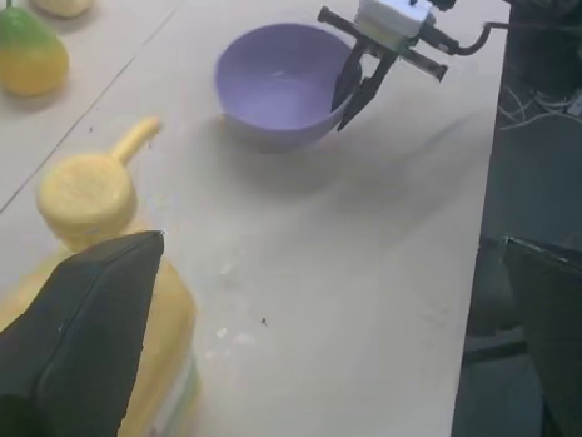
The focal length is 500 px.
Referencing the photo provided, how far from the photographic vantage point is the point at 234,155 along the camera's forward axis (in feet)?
1.52

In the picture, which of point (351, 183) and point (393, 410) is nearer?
point (393, 410)

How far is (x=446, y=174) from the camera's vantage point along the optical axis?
0.48 metres

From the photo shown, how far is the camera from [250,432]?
1.097 ft

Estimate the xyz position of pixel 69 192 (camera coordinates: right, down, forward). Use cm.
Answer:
(-6.6, -0.8, 14.7)

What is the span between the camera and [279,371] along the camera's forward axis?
36.0 cm

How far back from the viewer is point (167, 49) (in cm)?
53.6

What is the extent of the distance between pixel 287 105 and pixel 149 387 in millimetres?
332

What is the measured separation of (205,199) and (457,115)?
0.28 meters

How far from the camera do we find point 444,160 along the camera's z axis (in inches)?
19.11

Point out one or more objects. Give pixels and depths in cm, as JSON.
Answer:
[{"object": "bowl", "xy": [273, 83], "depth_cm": 48.1}]

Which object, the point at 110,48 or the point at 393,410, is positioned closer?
the point at 393,410

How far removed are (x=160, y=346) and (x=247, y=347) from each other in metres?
0.18

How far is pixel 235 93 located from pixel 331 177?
0.12 metres

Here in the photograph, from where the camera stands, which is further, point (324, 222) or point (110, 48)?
point (110, 48)

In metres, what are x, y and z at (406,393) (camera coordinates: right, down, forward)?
(0.084, 0.129, 0.361)

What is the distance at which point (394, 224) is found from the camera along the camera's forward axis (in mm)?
440

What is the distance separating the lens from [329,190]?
1.482 ft
